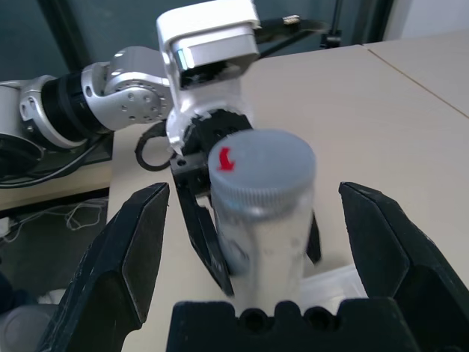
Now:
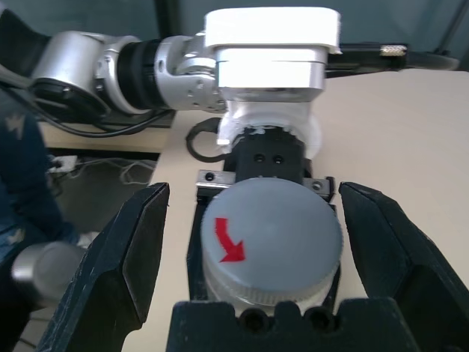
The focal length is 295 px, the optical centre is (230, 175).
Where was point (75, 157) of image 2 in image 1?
[6, 219]
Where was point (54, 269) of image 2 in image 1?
[24, 337]
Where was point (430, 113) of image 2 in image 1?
[340, 84]
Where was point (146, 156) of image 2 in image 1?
[89, 196]
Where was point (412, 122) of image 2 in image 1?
[328, 95]
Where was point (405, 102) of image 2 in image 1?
[317, 80]
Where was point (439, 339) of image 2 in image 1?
on the gripper
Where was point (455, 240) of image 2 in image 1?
[389, 182]
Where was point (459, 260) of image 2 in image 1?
[397, 196]
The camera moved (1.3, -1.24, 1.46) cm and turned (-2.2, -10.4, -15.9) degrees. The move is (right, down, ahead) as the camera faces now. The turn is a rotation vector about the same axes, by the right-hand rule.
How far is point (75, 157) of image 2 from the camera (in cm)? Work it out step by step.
Same point in image 1: (6, 219)
Lens distortion: small
Corrected for the turn = (6, 219) rotated by (2.2, 10.4, 15.9) degrees = (79, 154)
Parallax in x = 79 - 75 = 4 px, too small to triangulate
Depth by eye ≈ 135.0 cm
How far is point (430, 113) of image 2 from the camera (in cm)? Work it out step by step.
Same point in image 1: (340, 84)
Lens distortion: small
Corrected for the turn = (340, 84) rotated by (2.2, 10.4, 15.9) degrees = (433, 107)
Parallax in y = 107 - 113 = -6 px, too small to triangulate
Depth by eye ≈ 52.4 cm
